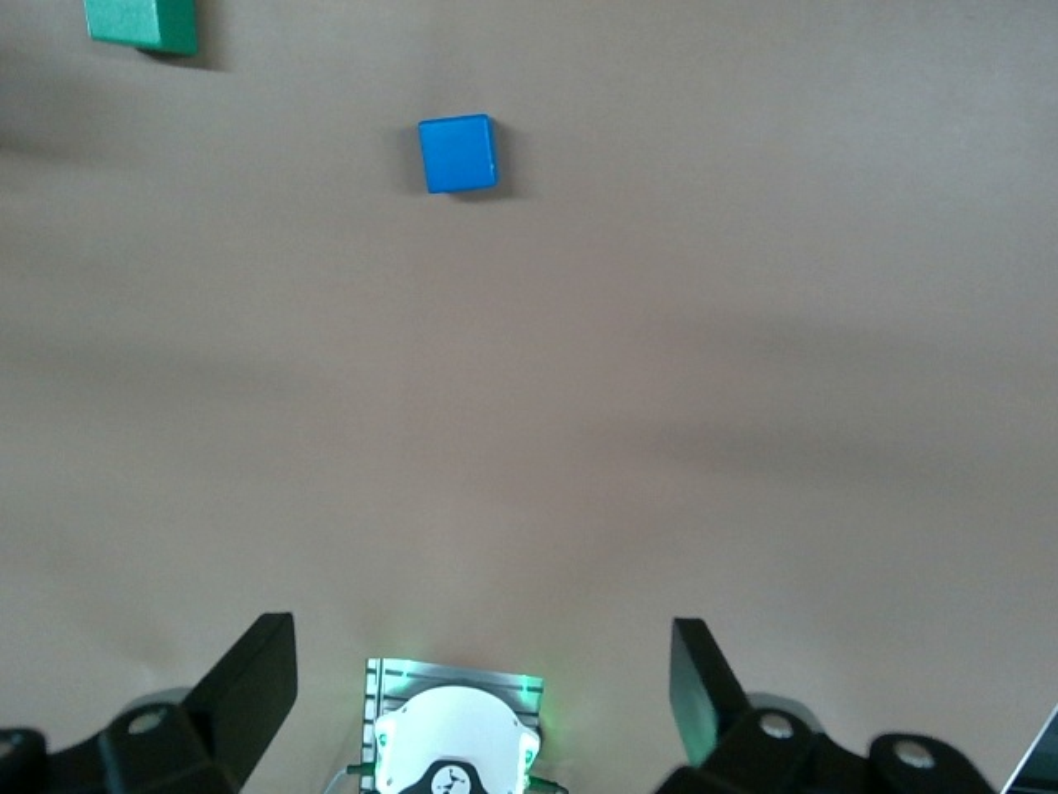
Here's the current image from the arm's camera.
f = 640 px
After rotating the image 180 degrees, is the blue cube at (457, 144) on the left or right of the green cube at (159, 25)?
left
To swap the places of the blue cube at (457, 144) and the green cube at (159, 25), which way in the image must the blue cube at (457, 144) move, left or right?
left
